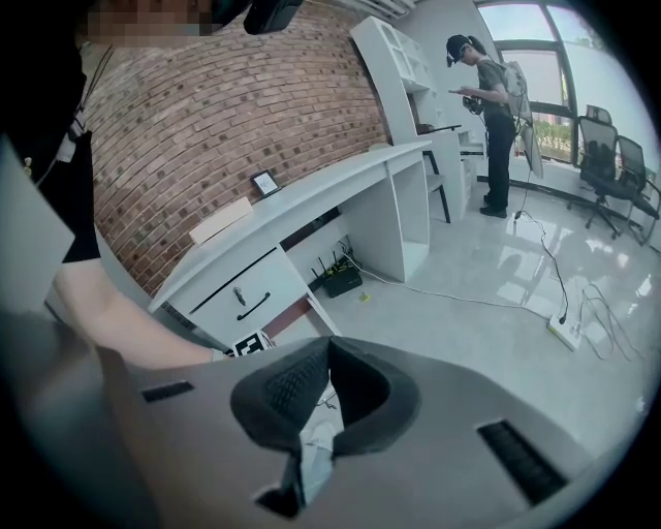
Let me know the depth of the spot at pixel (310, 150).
34.5 in
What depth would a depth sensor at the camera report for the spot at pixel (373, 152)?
31.7 in
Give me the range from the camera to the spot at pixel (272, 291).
16.9 in
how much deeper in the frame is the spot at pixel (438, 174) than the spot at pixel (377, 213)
10.8 in
